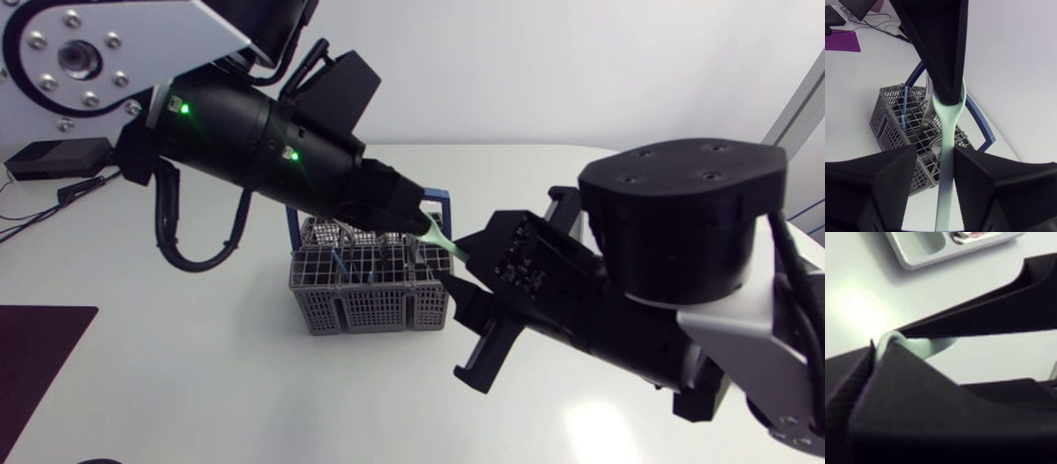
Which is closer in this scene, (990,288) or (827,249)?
(827,249)

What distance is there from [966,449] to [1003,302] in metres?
0.10

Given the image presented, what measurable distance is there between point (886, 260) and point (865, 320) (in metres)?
0.10

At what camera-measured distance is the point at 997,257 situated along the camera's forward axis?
573 millimetres

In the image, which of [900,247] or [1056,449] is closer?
[1056,449]

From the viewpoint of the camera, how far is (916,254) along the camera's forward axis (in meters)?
0.48

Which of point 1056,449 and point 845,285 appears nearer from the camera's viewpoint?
point 1056,449

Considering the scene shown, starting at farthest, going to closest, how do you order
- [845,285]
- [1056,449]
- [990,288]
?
[990,288], [845,285], [1056,449]

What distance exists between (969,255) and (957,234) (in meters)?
0.04

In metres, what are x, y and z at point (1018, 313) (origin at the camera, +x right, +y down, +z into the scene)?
(0.031, -0.013, 0.137)

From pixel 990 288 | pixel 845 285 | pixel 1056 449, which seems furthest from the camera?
pixel 990 288

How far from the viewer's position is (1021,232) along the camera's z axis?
0.58m

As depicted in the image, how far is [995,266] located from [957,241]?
0.09 m

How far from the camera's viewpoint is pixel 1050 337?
56.4 centimetres

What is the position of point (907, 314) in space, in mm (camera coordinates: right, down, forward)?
(-43, -43, 444)

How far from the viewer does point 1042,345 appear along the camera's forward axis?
0.55 meters

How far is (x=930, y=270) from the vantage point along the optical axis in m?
0.49

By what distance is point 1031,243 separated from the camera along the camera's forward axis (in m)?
0.64

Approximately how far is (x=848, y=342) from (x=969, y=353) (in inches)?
6.55

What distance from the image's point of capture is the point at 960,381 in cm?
44.7

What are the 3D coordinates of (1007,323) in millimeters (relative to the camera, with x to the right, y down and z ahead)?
(27, -9, 139)

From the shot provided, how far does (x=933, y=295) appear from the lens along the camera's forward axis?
0.47 metres
